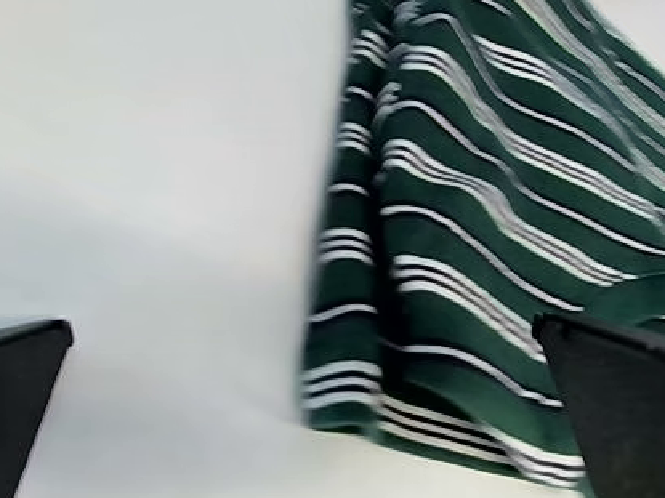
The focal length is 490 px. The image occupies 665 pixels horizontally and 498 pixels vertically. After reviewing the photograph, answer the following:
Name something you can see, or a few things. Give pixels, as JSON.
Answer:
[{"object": "folded T-shirt", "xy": [518, 239]}]

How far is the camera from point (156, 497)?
9.7 cm

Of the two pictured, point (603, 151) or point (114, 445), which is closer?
point (114, 445)

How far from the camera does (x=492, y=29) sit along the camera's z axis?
195mm

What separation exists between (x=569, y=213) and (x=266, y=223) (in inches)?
4.19

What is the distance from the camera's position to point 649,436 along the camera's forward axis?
67 millimetres

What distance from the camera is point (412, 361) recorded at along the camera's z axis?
0.357ft

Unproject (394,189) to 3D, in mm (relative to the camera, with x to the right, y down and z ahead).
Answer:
(16, -15, 124)

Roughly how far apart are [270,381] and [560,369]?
64 millimetres

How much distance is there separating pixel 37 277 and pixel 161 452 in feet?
0.146

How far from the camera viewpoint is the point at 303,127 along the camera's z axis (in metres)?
0.149

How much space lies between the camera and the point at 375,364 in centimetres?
11.5

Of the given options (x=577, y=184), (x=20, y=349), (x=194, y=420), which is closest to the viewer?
(x=20, y=349)

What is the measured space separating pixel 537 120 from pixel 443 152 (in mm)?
66

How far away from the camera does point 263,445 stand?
0.111 meters

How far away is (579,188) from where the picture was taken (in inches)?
7.05

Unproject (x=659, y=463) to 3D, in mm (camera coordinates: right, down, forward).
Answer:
(44, 29, 65)

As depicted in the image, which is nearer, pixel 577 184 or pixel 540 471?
pixel 540 471
